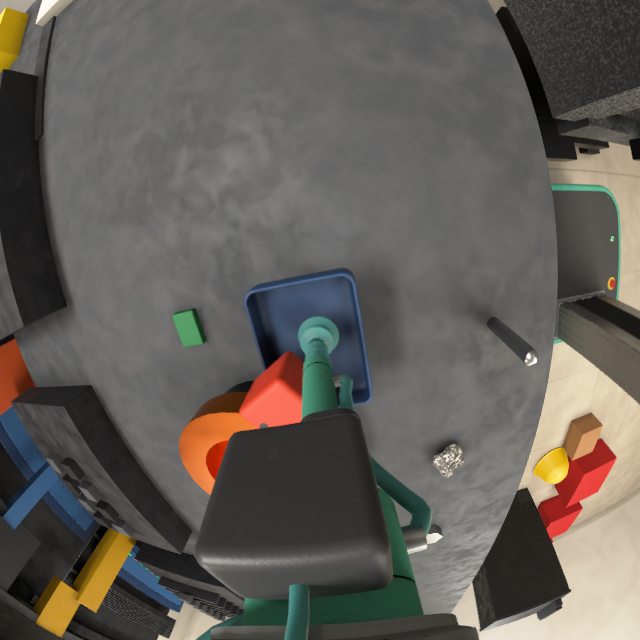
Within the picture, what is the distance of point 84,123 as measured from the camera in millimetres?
251

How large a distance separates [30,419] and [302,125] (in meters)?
0.796

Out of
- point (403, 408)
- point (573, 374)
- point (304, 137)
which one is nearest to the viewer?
point (304, 137)

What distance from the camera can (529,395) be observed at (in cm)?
31.9

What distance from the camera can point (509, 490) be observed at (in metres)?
0.389

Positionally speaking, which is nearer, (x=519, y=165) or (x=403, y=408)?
(x=519, y=165)

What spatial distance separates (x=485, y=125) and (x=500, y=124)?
20 mm

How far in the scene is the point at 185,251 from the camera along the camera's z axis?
305 mm

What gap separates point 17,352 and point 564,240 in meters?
1.668

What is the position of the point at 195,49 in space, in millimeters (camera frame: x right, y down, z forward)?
(-151, -328, 214)

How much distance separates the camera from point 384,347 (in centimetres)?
31.8

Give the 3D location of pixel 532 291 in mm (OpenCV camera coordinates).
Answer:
(250, -34, 273)

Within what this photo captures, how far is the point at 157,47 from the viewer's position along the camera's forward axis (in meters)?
0.211

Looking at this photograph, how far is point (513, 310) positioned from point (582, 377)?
1.446m

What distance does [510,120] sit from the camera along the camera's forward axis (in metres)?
0.211

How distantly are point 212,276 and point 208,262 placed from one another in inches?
0.66

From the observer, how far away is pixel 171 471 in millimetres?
459

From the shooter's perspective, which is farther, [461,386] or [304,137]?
[461,386]

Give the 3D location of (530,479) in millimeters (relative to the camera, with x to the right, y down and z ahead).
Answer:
(1392, 1054, 1335)

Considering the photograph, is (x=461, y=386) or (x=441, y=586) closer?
(x=461, y=386)

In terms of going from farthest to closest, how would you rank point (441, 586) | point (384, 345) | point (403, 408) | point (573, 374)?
point (573, 374), point (441, 586), point (403, 408), point (384, 345)

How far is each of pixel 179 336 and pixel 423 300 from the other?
0.960 ft

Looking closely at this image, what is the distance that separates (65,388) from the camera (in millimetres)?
416
